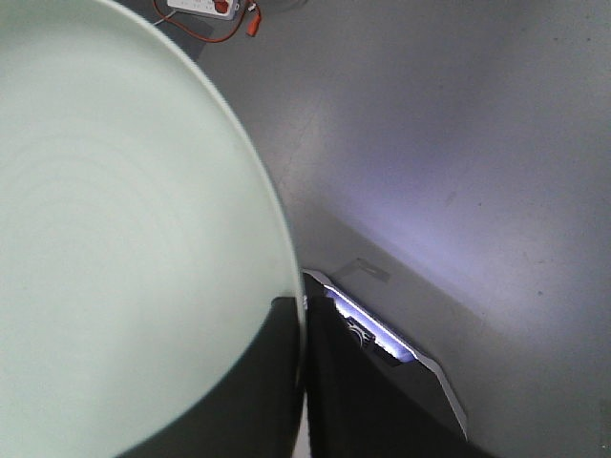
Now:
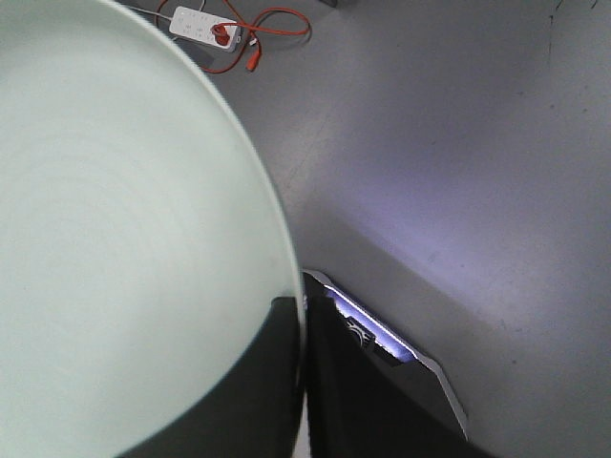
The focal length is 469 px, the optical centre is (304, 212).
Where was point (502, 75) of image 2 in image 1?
[502, 16]
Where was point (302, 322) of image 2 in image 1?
on the gripper
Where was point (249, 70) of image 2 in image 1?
[250, 35]
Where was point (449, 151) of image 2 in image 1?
[455, 93]
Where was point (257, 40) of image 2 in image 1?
[256, 5]
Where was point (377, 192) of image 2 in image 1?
[387, 141]
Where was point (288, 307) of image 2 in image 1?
on the gripper
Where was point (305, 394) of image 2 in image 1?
on the gripper
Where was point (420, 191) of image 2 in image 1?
[430, 135]
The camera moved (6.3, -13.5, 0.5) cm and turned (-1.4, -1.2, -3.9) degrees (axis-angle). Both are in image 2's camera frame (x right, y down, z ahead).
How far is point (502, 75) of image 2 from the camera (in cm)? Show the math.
Same point in image 1: (502, 16)
Lens distortion: small
Without the rotation = (502, 16) rotated by (1.4, 1.2, 3.9) degrees = (529, 15)
Parallax in y = 15 - 75 = -60 px
Pixels from centre = 15 - 212 = -197 px
Depth = (focal length · move down - pixels from centre · move ahead) / parallax = (469 · (-13.5) - (-197) · 0.5) / (-60) = (-6331.5 - (-98.5)) / (-60) = -6233 / (-60) = 103.9 cm
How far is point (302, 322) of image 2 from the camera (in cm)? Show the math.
Same point in image 1: it moves with the camera, so can't triangulate
Depth ≈ 10.2 cm
